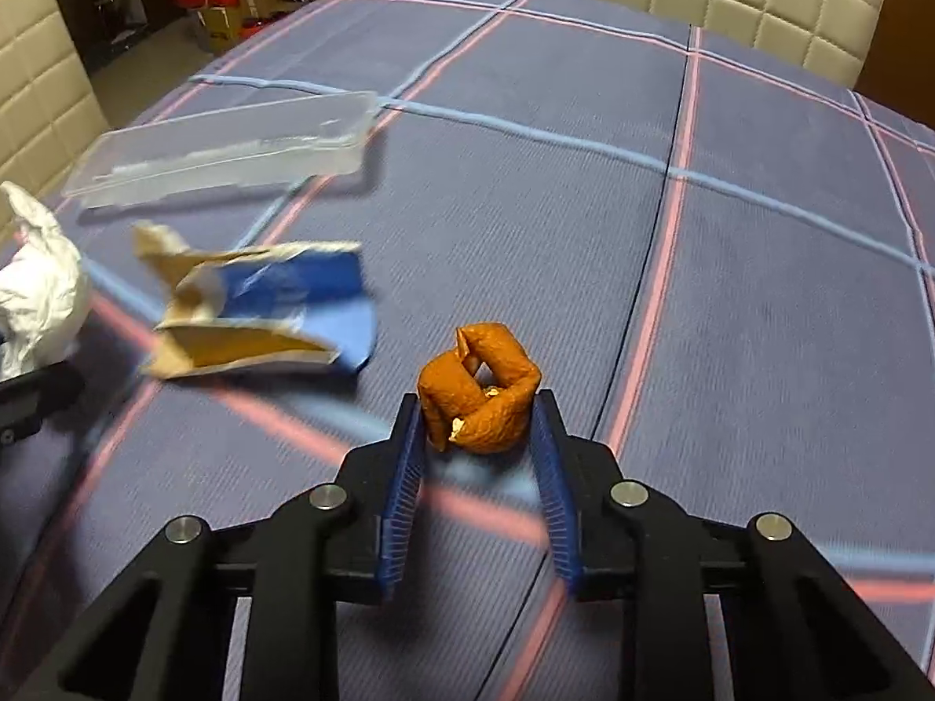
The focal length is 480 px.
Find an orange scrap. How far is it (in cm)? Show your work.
Position in the image: (466, 414)
Edge pixels: (418, 388), (537, 388)
Apparent size = 537 − 418 = 119 px
Actual size ≈ 2.9 cm
Depth = focal length × actual size / apparent size = 480 × 2.9 / 119 = 11.7 cm
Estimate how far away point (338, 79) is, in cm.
26.6
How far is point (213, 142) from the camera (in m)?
0.22
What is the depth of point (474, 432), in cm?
10.6
